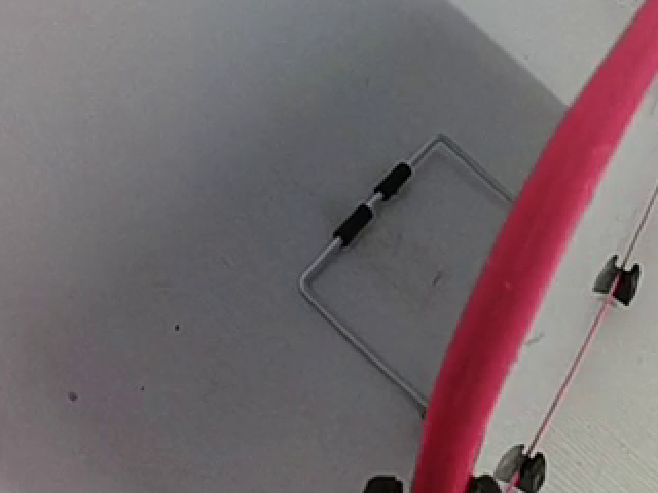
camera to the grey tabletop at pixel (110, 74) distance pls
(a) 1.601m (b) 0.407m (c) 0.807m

(b)

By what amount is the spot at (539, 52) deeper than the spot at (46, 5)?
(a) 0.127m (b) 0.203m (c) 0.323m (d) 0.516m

(a)

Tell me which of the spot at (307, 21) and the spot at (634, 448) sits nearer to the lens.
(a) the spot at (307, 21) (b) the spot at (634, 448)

(b)

